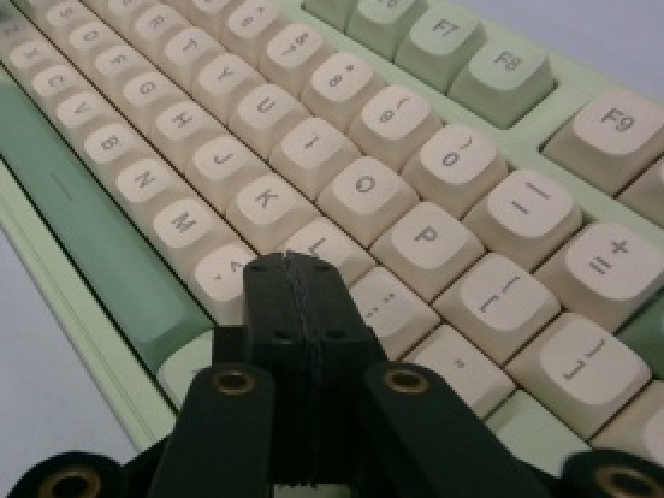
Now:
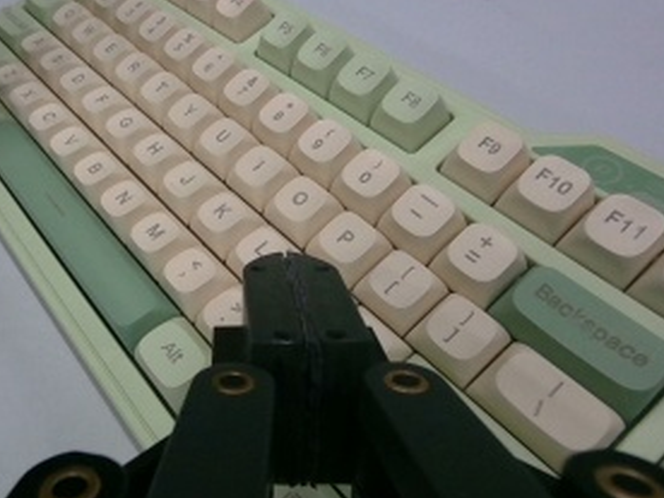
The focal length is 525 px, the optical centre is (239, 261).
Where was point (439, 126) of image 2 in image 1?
[541, 94]
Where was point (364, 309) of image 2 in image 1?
[451, 329]
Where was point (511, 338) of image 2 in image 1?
[652, 374]
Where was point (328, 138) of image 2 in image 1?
[400, 109]
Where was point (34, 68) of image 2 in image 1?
[39, 24]
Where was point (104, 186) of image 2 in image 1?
[121, 165]
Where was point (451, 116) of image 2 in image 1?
[555, 82]
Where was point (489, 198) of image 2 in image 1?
[612, 188]
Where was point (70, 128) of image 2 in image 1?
[81, 95]
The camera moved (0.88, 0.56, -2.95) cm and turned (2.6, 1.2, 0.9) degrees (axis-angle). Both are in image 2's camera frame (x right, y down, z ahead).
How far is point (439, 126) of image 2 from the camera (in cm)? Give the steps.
Same point in image 1: (541, 94)
Lens distortion: small
Without the rotation = (541, 94) rotated by (-2.6, -1.2, -0.9) degrees = (520, 117)
Shift in x = 520 - 439 = 81 px
Pixels from centre = 520 - 239 = 281 px
Depth = (focal length * move right - pixels from centre * move ahead) / shift = (525 * 0.88 - 281 * (-2.95)) / 81 = (462 - (-828.95)) / 81 = 1290.95 / 81 = 15.9 cm
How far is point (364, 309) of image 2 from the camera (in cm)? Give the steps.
Same point in image 1: (451, 329)
Lens distortion: small
Without the rotation = (451, 329) rotated by (-2.6, -1.2, -0.9) degrees = (441, 349)
Shift in x = 441 - 364 = 77 px
Pixels from centre = 441 - 239 = 202 px
Depth = (focal length * move right - pixels from centre * move ahead) / shift = (525 * 0.88 - 202 * (-2.95)) / 77 = (462 - (-595.9)) / 77 = 1057.9 / 77 = 13.7 cm
